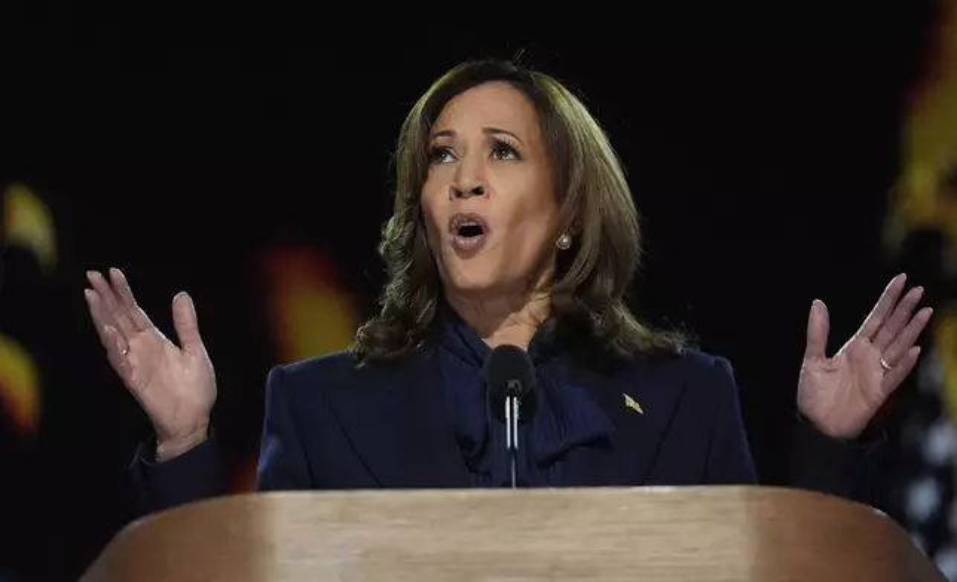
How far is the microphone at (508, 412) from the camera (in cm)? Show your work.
Opposite edges: (510, 345), (510, 486)
Physical size across the view ≈ 12.7 cm
Size in the image = 486 − 345 = 141 px
Focal length ≈ 9810 px
Distance = focal length × physical size ÷ size in the image = 9810 × 12.7 ÷ 141 = 883.6 cm
